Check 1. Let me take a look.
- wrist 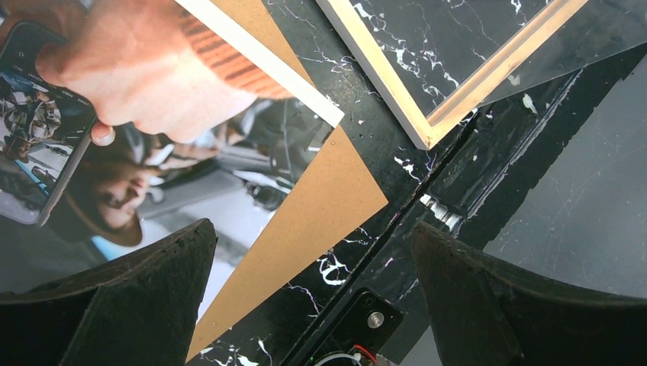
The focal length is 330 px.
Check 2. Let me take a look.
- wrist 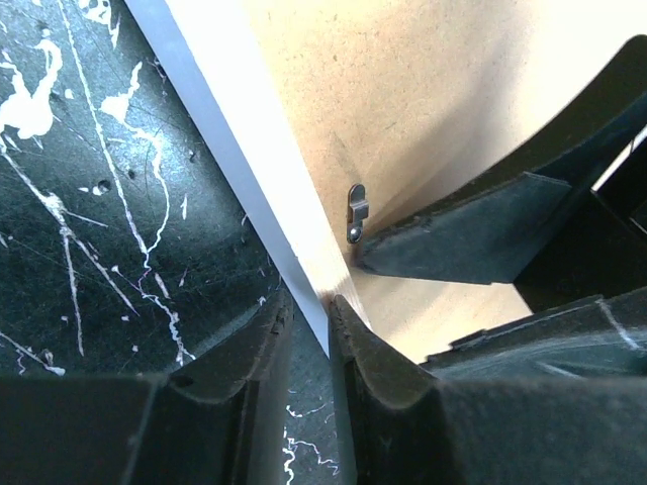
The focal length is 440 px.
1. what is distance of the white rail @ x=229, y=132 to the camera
I'd estimate 0.106 m.
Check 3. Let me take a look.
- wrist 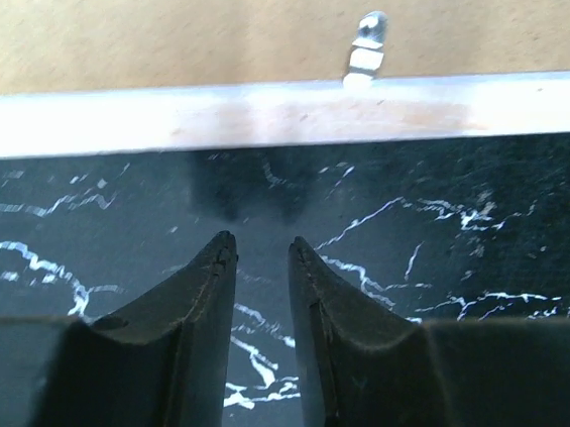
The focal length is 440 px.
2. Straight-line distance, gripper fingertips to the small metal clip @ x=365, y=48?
0.070 m in a straight line.
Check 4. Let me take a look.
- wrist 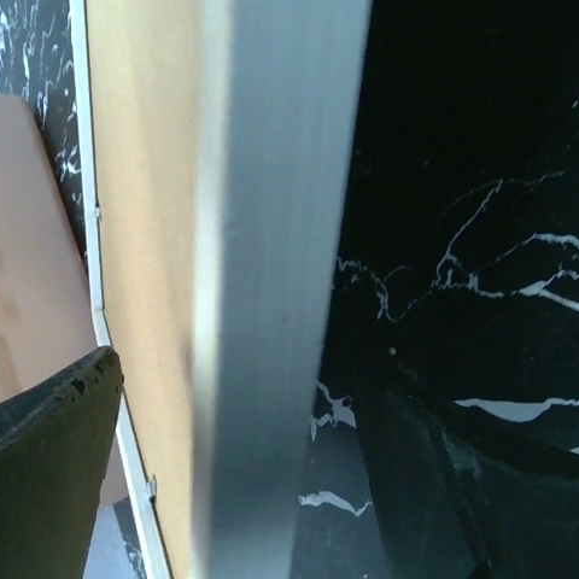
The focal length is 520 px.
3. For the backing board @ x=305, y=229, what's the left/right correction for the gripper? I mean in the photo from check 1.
0.009 m left, more or less.
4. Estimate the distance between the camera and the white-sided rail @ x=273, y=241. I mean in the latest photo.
The depth is 0.082 m.
